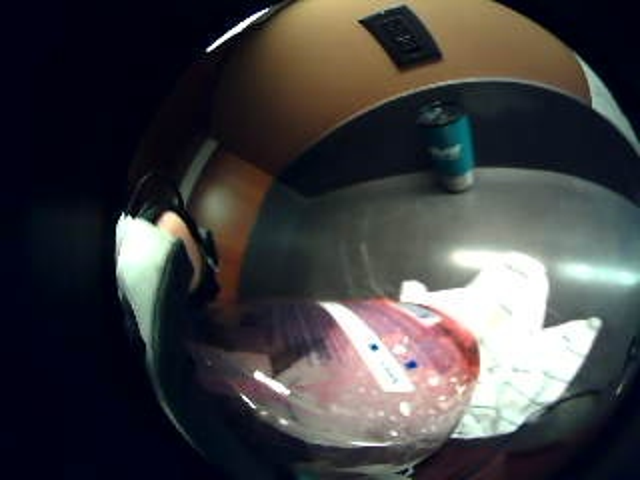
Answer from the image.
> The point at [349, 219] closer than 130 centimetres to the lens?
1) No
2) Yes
2
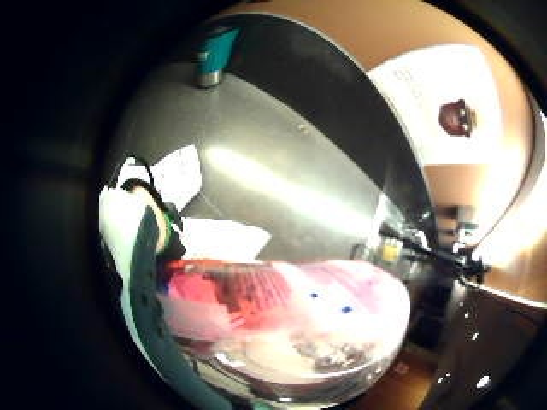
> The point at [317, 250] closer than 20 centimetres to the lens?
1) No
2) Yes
1
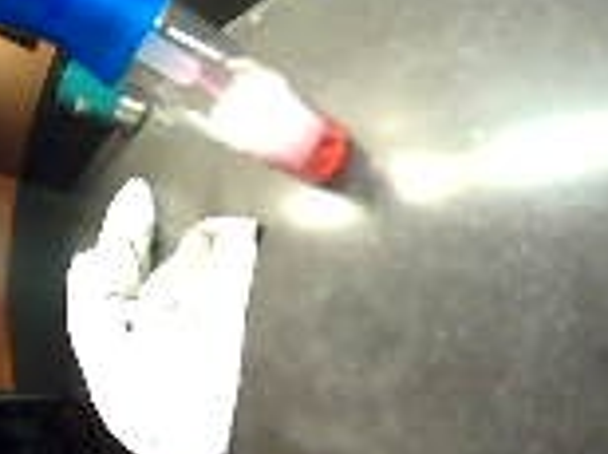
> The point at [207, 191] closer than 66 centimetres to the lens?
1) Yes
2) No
1
